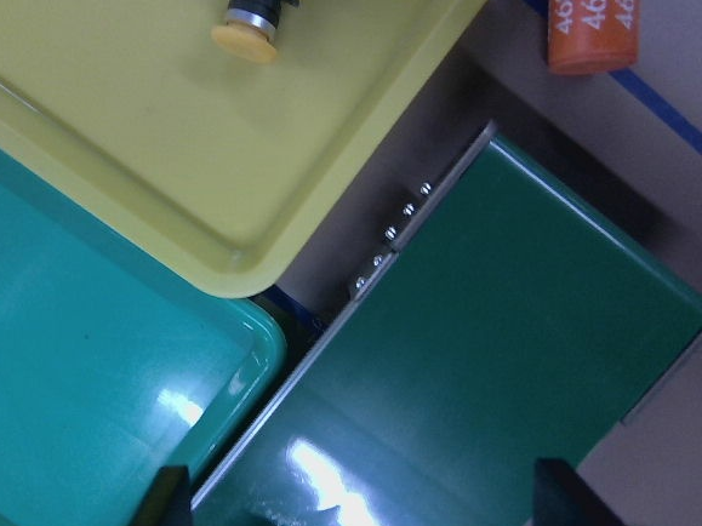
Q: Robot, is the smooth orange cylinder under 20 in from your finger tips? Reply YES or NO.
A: YES
